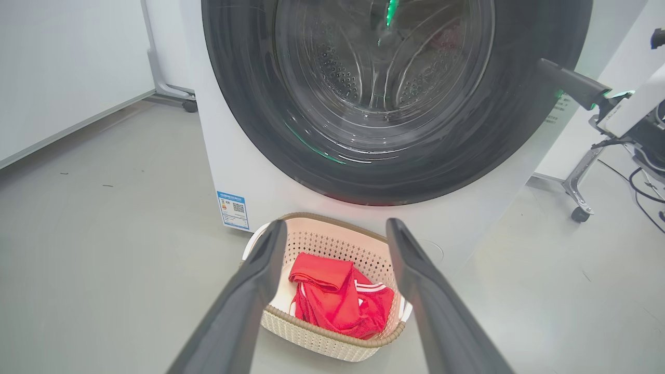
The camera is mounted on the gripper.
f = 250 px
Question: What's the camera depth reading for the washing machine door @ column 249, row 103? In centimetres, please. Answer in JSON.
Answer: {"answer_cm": 39.2}

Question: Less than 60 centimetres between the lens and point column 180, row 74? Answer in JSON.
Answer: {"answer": false}

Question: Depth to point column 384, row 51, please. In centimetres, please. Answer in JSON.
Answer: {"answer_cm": 36.7}

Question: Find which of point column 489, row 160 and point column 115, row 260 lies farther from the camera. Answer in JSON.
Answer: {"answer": "point column 115, row 260"}

